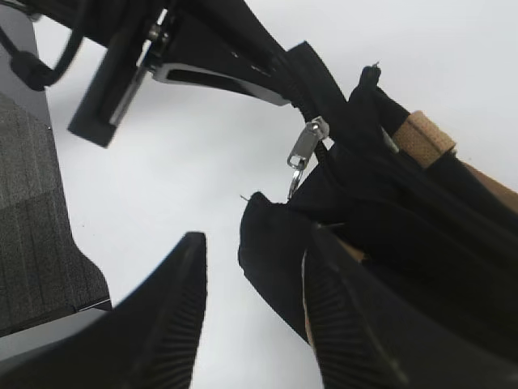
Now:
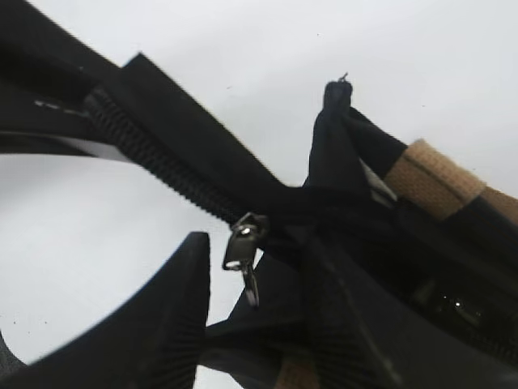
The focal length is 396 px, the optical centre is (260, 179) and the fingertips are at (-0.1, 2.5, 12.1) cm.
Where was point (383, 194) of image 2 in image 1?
[391, 147]
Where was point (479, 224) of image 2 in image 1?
[447, 168]
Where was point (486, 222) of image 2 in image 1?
[451, 167]
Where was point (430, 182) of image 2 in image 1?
[421, 139]
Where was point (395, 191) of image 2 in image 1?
[398, 146]
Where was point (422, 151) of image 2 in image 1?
[418, 117]
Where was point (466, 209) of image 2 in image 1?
[441, 158]
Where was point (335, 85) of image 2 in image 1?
[370, 69]
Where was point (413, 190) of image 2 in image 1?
[410, 145]
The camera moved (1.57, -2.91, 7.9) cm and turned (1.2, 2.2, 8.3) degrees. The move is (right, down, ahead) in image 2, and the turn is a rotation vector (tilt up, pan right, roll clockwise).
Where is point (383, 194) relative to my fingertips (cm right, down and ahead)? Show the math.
In image 1: (391, 147)
Lens distortion: small
Without the rotation = (391, 147) rotated by (-1.2, -2.2, -8.3) degrees = (369, 138)
Disparity in y = 138 - 194 = -56 px
Pixels from centre = 138 - 179 = -41 px
Depth = (focal length * move down - pixels from centre * move ahead) / disparity = (396 * (-2.91) - (-41) * 7.9) / (-56) = (-1152.36 - (-323.9)) / (-56) = -828.46 / (-56) = 14.8 cm
Right of the camera = (x - centre x) * depth / focal length = (383 - 260) * 14.8 / 396 = 4.6 cm
Down from the camera = (y - centre y) * depth / focal length = (194 - 179) * 14.8 / 396 = 0.6 cm
From the fingertips = (right, down, depth) - fingertips = (4.6, 0.6, 14.8) - (-0.1, 2.5, 12.1) = (4.7, -1.9, 2.7) cm
Would the fingertips close on that exact spot? no
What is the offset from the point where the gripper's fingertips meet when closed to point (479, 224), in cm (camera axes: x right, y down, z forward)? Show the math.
In image 1: (447, 168)
Lens distortion: small
Without the rotation = (447, 168) rotated by (-1.2, -2.2, -8.3) degrees = (426, 151)
Disparity in y = 151 - 224 = -73 px
Pixels from centre = 151 - 179 = -28 px
Depth = (focal length * move down - pixels from centre * move ahead) / disparity = (396 * (-2.91) - (-28) * 7.9) / (-73) = (-1152.36 - (-221.2)) / (-73) = -931.16 / (-73) = 12.8 cm
Right of the camera = (x - centre x) * depth / focal length = (479 - 260) * 12.8 / 396 = 7.1 cm
Down from the camera = (y - centre y) * depth / focal length = (224 - 179) * 12.8 / 396 = 1.5 cm
From the fingertips = (right, down, depth) - fingertips = (7.1, 1.5, 12.8) - (-0.1, 2.5, 12.1) = (7.2, -1.0, 0.7) cm
Would the fingertips close on that exact spot? no
